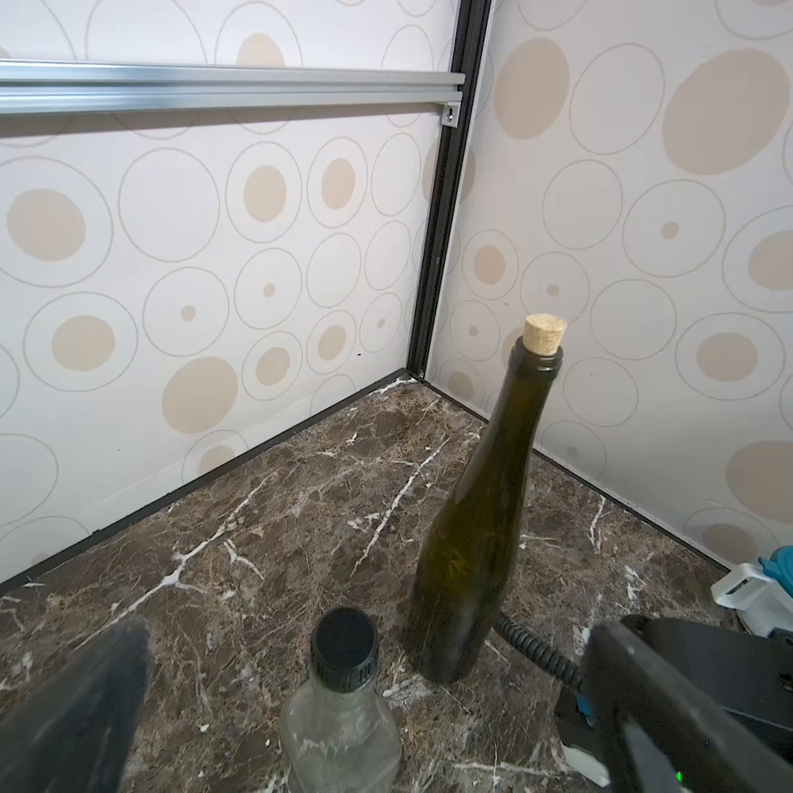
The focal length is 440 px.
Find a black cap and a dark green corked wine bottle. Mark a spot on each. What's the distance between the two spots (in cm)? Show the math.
Black cap: at (344, 637), depth ≈ 18.2 cm
Dark green corked wine bottle: at (472, 538), depth ≈ 32.4 cm
Difference in the image plane ≈ 8.7 cm
Depth difference = 32.4 - 18.2 = 14.2 cm
Straight-line distance = √(difference in the image plane² + depth difference²) = √(8.7² + 14.2²) = 16.7 cm
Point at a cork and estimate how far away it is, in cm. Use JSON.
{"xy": [542, 328], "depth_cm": 24.7}
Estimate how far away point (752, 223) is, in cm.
47.5
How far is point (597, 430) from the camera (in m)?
0.677
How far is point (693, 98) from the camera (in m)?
0.475
